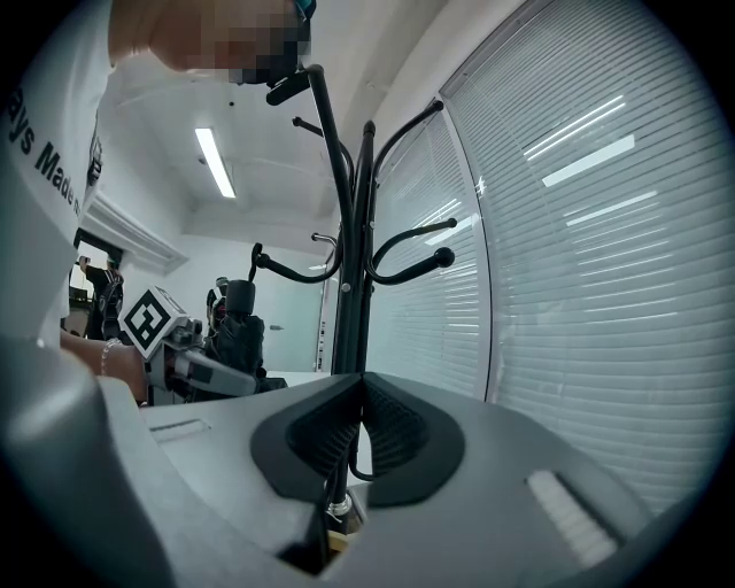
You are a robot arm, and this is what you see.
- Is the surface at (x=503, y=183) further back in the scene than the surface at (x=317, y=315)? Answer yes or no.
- no
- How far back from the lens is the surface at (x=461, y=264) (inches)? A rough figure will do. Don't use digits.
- twenty-four inches
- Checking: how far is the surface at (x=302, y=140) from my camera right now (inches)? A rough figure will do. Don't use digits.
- eighty-four inches
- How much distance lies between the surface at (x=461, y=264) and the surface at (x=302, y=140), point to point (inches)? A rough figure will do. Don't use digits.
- one hundred twenty inches
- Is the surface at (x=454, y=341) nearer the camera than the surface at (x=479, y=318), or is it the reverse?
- the surface at (x=479, y=318)
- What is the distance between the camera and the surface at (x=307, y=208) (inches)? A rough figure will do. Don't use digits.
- one hundred forty-eight inches
